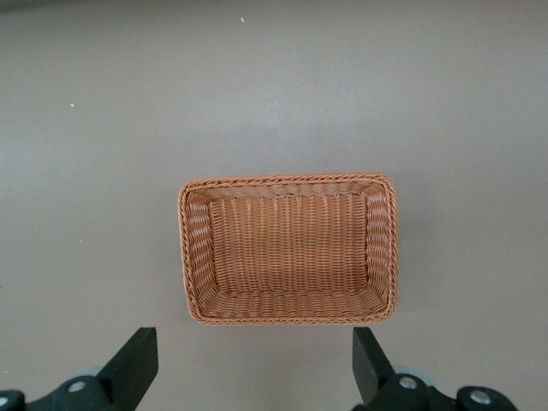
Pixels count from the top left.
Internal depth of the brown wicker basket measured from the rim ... 6.3 centimetres
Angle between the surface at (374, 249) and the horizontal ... 67 degrees
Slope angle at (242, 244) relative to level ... 1 degree
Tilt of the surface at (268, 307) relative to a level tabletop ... 73 degrees
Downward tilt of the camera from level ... 83 degrees
